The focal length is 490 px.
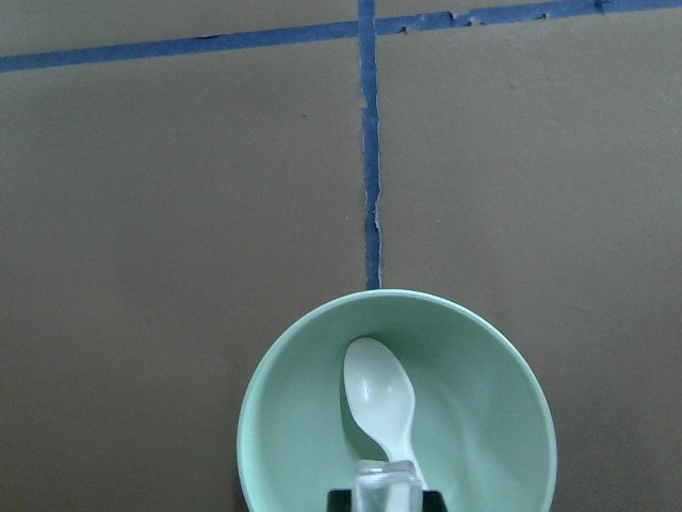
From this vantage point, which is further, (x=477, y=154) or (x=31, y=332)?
(x=31, y=332)

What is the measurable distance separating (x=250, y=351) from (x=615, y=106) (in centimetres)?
24.0

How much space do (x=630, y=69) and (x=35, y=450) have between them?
402 millimetres

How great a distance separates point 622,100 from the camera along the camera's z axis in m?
0.26

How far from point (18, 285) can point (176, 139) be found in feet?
0.44

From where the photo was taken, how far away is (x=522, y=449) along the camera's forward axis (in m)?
0.22

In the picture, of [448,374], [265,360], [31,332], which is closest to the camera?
[265,360]

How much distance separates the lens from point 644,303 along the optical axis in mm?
255

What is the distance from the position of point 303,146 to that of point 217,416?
0.16m

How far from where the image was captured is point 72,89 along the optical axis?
307 millimetres

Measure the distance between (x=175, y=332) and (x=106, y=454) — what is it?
8.2 cm

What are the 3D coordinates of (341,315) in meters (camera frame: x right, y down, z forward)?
(0.000, 0.028, 0.226)

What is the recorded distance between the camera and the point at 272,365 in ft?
0.73

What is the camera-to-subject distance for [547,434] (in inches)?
8.03

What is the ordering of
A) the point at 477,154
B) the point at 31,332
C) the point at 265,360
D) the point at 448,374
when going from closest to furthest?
the point at 265,360
the point at 448,374
the point at 477,154
the point at 31,332

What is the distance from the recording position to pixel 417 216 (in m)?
0.27

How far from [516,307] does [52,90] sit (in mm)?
308

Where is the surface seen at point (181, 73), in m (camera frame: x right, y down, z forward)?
(-0.097, -0.110, 0.298)

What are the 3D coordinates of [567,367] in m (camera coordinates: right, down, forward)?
(0.118, 0.059, 0.258)

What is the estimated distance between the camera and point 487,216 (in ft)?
0.88

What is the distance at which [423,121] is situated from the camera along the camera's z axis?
277mm

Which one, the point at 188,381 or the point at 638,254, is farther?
the point at 188,381

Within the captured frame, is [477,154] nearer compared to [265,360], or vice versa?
[265,360]
